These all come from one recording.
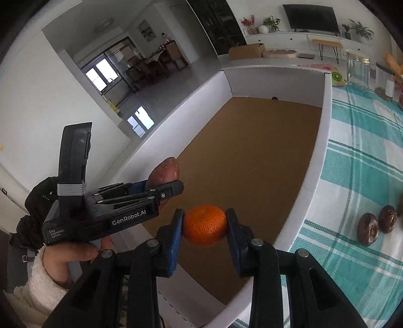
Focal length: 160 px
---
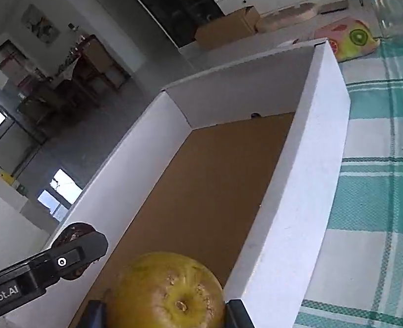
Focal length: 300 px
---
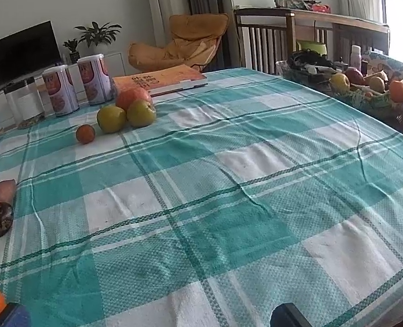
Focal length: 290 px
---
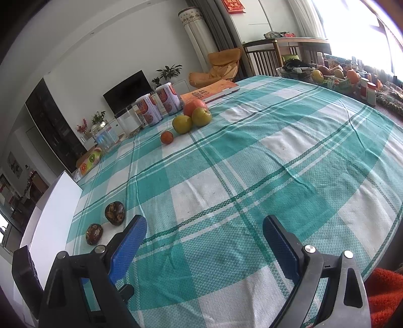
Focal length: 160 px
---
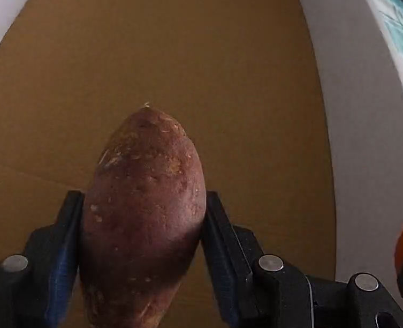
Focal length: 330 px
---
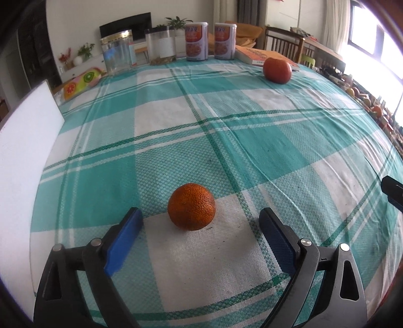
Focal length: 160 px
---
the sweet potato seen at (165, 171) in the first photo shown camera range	19.3 cm
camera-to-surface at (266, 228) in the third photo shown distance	24.6 cm
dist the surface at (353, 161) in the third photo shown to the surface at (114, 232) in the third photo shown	30.5 cm
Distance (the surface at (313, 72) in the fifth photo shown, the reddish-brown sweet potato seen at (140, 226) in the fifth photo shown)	27.8 cm
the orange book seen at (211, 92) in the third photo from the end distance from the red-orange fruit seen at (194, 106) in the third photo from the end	18.2 cm
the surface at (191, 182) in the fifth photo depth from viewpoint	10.3 cm
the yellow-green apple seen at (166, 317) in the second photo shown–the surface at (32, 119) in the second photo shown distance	550.4 cm
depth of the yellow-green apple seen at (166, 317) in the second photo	8.9 cm
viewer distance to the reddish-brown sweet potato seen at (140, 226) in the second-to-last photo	9.0 cm
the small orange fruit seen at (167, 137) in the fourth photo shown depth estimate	36.2 cm
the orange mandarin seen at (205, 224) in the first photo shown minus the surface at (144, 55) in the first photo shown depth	-366.3 cm
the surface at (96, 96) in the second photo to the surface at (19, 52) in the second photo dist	213.0 cm
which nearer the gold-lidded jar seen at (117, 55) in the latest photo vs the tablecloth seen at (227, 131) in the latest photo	the tablecloth
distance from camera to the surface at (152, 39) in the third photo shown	289.7 cm
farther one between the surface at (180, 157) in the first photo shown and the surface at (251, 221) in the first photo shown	the surface at (180, 157) in the first photo shown
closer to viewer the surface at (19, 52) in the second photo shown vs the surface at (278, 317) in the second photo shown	the surface at (278, 317) in the second photo shown
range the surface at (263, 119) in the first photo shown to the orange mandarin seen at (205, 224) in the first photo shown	31.1 cm
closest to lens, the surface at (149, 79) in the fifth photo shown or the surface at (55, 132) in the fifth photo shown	the surface at (55, 132) in the fifth photo shown
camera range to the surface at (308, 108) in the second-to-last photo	28.8 cm
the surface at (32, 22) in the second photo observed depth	405.6 cm
